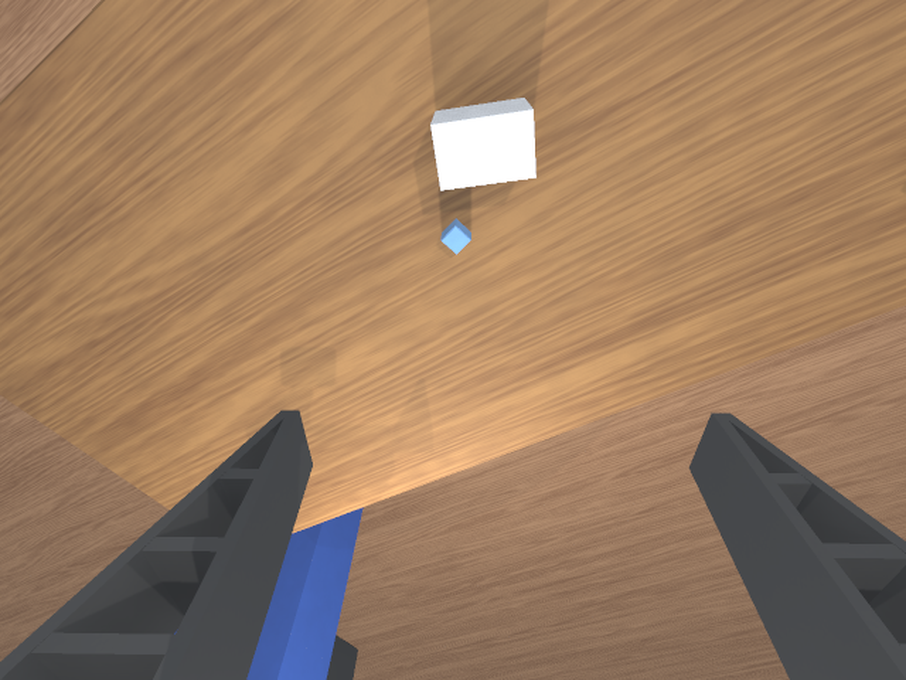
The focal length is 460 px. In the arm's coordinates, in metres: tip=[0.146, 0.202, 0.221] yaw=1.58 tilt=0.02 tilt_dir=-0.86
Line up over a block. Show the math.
Block: pixel (484, 143)
Spot straight below the gripper: (479, 166)
Offset right in the picture ≈ 0.004 m
Offset up in the picture ≈ 0.014 m
Picture right, in the arm's axes = (cos(yaw), sin(yaw)) = (cos(1.58), sin(1.58)) = (-0.009, 1.000)
Picture up, in the arm's axes = (-sin(yaw), cos(yaw)) = (-1.000, -0.009)
Move = offset right × picture right + offset up × picture up = 0.004 × (-0.009, 1.000) + 0.014 × (-1.000, -0.009) = (-0.014, 0.004) m
New position = tip + move = (0.146, 0.202) + (-0.014, 0.004) = (0.132, 0.206) m
Distance to move = √((-0.014)² + 0.004²) = 0.015 m
Lined up before the move (within 0.02 m)? 0.015 < 0.02, so yes
